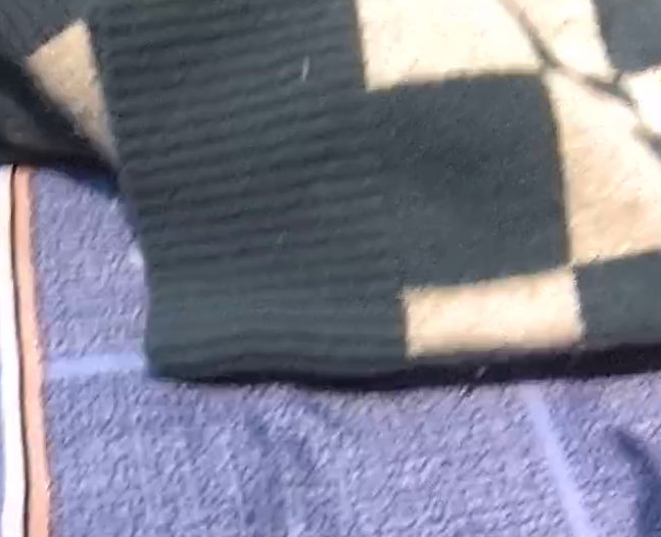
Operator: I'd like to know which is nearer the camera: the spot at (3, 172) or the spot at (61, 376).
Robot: the spot at (61, 376)
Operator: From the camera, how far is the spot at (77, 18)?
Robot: roughly 210 millimetres
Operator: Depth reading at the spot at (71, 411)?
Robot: roughly 203 millimetres
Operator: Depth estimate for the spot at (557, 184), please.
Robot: roughly 202 millimetres
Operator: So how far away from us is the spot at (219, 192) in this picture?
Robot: roughly 210 millimetres
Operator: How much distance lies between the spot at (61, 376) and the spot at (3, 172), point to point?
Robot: roughly 94 millimetres
